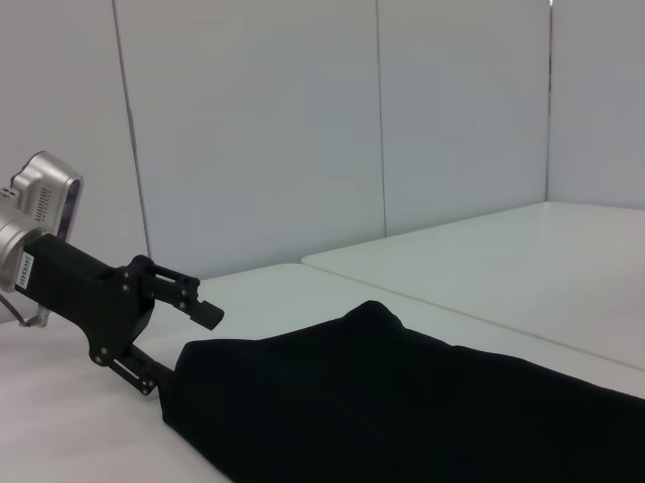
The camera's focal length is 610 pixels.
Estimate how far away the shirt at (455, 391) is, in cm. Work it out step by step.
Real size ≈ 32.6 cm
Edge pixels: (162, 391), (618, 391)
Size in the image = 618 - 162 = 456 px
Distance from the camera = focal length * real size / size in the image = 610 * 32.6 / 456 = 43.6 cm
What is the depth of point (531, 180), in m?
1.180
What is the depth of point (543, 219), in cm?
105.2
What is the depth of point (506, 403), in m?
0.422
